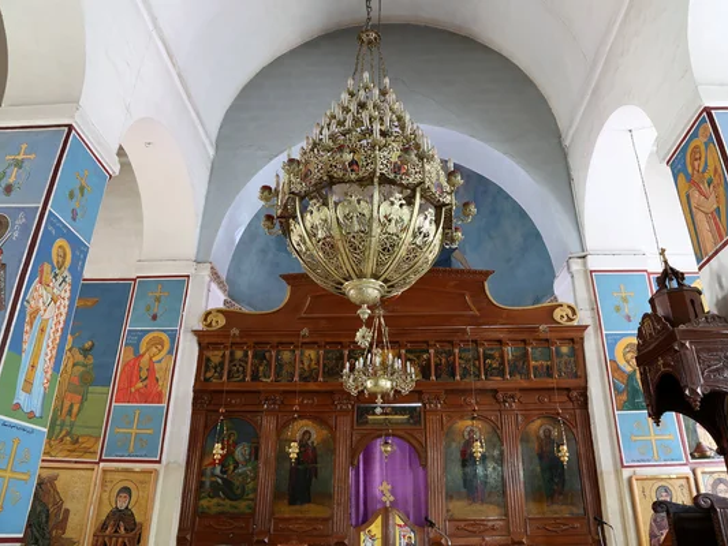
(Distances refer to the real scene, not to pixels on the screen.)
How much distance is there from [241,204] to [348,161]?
5.08 meters

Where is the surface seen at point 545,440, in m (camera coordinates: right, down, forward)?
(2.32, 2.14, 7.31)

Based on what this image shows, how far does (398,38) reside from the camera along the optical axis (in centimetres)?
952

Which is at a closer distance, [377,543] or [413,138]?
[413,138]

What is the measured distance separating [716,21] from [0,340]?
6.09 meters

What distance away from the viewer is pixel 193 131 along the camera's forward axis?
318 inches

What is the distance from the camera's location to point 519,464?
283 inches

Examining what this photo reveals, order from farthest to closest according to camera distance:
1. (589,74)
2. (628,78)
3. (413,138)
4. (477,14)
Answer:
(477,14), (589,74), (628,78), (413,138)

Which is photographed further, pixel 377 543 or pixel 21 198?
pixel 377 543

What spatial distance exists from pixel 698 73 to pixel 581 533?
5189mm

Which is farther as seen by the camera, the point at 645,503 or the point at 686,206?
the point at 645,503

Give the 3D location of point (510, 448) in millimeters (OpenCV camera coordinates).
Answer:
(1855, 2228, 7261)

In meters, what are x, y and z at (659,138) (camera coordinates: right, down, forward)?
(2.74, -1.25, 5.29)

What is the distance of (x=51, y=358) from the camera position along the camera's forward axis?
459cm

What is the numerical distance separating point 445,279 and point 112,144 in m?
4.57

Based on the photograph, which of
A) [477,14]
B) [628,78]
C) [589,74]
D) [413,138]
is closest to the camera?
[413,138]

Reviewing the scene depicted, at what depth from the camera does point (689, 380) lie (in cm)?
405

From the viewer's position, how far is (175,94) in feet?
24.0

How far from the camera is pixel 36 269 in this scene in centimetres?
442

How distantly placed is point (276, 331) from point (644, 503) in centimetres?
500

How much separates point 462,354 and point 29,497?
17.0 feet

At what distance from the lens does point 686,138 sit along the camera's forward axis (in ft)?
16.0

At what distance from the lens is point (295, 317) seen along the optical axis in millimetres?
8021
